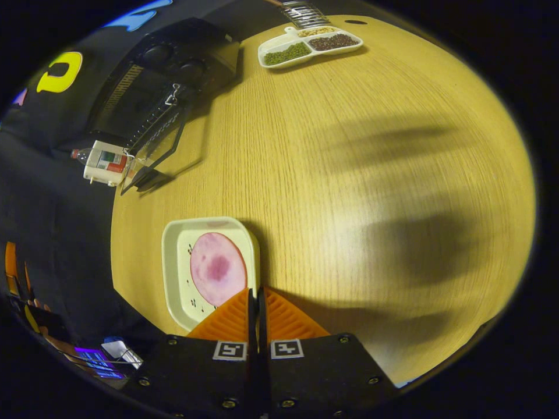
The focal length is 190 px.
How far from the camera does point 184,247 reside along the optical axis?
0.198 m

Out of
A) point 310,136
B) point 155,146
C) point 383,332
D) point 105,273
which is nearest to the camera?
point 383,332

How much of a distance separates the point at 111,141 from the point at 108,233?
3.252ft

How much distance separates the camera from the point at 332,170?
0.454 feet

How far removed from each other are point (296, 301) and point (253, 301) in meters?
0.037

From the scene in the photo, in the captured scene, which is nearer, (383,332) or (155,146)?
(383,332)

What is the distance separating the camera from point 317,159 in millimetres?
146

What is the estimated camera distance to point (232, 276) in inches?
5.94

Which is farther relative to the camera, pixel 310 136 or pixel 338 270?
pixel 310 136

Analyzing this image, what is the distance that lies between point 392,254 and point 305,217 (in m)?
0.073

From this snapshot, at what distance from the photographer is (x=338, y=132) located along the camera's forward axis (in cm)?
13.9

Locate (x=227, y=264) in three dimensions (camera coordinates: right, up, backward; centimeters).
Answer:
(-4.5, -5.6, -15.6)

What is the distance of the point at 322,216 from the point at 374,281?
66 mm

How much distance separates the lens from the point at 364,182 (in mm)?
124

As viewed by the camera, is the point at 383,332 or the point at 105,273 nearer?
the point at 383,332

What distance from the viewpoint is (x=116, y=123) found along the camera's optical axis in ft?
0.847

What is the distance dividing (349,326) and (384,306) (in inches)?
1.25

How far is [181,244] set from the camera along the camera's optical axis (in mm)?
202

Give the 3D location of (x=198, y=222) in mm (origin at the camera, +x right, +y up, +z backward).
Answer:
(-80, -15, -173)

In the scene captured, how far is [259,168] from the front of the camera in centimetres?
17.5

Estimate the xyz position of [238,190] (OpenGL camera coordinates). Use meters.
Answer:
(-0.041, 0.022, -0.183)

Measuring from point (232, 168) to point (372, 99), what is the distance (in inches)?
6.52

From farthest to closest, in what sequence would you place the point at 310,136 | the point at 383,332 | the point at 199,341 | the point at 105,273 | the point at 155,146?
the point at 105,273 → the point at 155,146 → the point at 310,136 → the point at 383,332 → the point at 199,341
